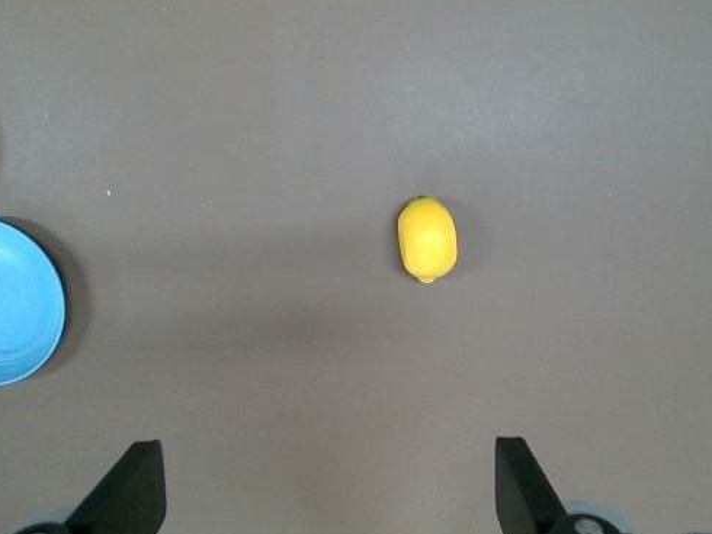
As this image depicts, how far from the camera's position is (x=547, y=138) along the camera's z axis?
1.952 ft

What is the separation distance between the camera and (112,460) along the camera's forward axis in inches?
27.66

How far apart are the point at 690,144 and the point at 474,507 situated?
484 millimetres

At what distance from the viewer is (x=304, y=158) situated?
61.5 cm

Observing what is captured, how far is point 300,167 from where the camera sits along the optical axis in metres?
0.617

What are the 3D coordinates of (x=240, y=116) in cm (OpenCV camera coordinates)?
(-12.6, -16.5, 61.0)

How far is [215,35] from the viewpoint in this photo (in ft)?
1.951

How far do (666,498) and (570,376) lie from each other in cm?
19.6

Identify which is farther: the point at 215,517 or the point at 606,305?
the point at 215,517

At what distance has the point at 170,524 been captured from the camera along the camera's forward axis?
71.6cm

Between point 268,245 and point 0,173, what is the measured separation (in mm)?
317

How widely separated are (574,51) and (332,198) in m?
0.301

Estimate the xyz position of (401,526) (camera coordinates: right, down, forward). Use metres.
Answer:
(0.056, 0.317, 0.696)

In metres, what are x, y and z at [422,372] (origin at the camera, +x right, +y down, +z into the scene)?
(0.077, 0.121, 0.655)

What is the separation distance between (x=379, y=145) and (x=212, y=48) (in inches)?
8.19

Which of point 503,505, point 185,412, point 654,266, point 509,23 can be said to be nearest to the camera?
point 503,505

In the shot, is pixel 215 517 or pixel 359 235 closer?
pixel 359 235

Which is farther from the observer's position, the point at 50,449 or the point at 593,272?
the point at 50,449

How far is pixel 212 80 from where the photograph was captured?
1.983 feet

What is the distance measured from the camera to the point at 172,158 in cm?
62.4

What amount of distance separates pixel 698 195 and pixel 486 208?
0.230 m

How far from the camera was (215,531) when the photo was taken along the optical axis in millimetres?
714

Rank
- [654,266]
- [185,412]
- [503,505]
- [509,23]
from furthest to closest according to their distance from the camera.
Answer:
[185,412]
[654,266]
[509,23]
[503,505]
